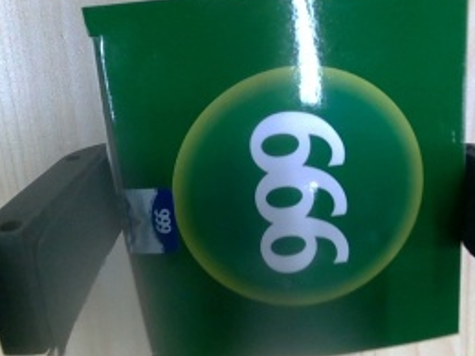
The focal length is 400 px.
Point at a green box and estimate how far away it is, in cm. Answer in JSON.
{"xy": [285, 87], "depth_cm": 7.4}
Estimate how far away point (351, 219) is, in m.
0.080
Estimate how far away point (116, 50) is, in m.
0.072
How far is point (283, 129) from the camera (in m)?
0.076
